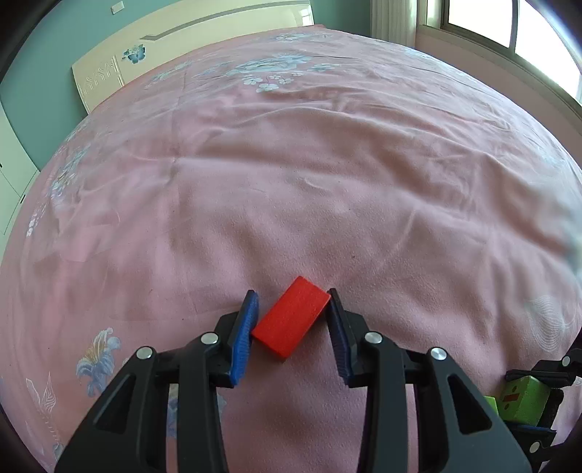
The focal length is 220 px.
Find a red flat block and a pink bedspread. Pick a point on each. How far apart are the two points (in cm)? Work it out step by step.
Red flat block: at (291, 316), depth ≈ 9.8 cm
Pink bedspread: at (291, 181), depth ≈ 16.7 cm
Difference across the image ≈ 8.0 cm
Depth difference = 16.7 − 9.8 = 6.9 cm
Straight-line distance = √(difference across the image² + depth difference²) = √(8.0² + 6.9²) = 10.6 cm
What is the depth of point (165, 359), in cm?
6.8
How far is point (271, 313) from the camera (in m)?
0.098
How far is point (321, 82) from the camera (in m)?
0.279
